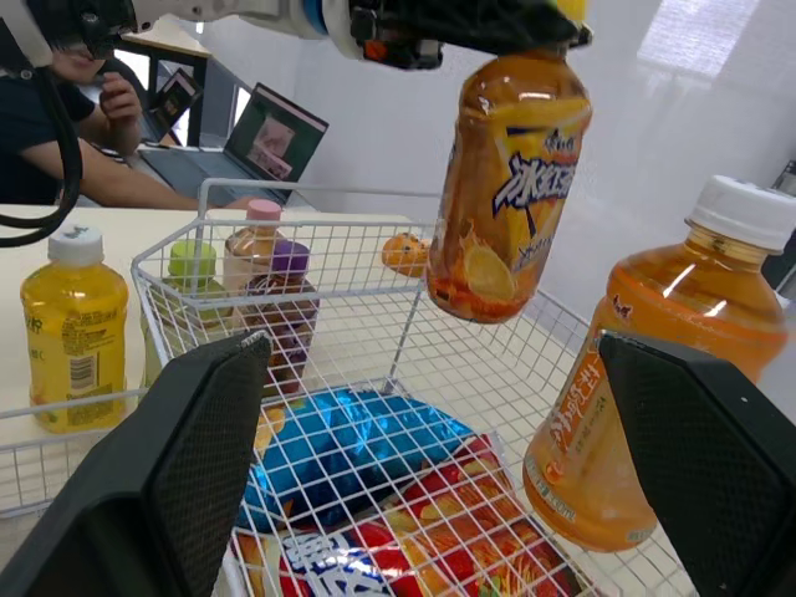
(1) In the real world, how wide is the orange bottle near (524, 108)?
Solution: About 0.054 m.
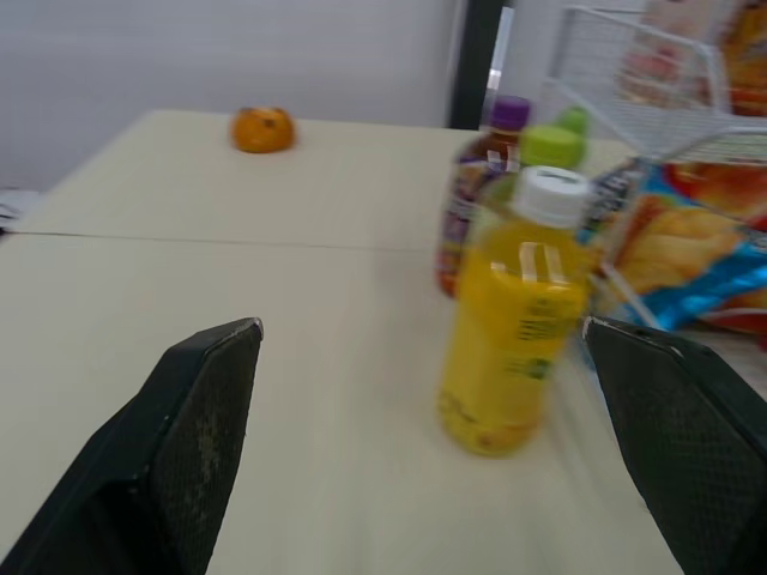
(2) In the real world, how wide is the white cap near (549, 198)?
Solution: About 0.030 m.
